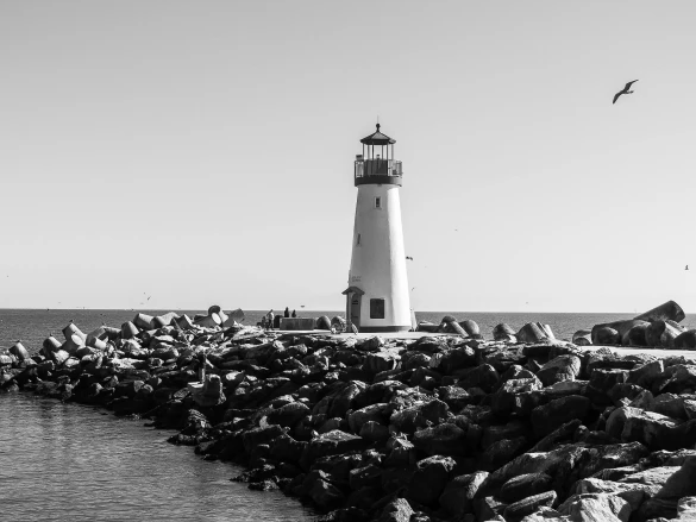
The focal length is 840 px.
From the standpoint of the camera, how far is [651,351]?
2560 centimetres

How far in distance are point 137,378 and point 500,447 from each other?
23151 mm

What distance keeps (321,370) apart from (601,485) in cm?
1751

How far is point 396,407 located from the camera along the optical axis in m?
22.2

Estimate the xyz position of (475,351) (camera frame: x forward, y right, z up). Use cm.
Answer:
(2524, 378, -269)

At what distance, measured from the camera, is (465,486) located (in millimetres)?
16490

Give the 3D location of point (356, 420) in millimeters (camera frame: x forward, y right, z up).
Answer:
(22310, 214, -4229)

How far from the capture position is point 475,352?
2515 cm

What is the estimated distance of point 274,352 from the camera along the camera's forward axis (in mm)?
33046

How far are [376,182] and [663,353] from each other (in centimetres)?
1905

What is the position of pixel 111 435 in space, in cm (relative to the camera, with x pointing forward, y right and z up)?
(2935, -838, -620)

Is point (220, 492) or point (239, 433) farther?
point (239, 433)

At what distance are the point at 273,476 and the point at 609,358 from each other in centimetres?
904

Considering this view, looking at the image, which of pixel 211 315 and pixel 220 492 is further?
pixel 211 315

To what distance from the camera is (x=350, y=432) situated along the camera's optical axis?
22.4m

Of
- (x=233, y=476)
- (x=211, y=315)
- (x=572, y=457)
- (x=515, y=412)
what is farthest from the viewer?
(x=211, y=315)

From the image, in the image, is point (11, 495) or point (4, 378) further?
point (4, 378)

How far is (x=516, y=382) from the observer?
790 inches

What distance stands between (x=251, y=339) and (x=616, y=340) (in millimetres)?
15795

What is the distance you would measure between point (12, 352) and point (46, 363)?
20.8 feet

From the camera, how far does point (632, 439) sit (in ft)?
51.3

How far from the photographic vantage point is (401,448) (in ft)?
63.4

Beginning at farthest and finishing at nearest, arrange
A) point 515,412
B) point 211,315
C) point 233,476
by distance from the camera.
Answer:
point 211,315 > point 233,476 > point 515,412
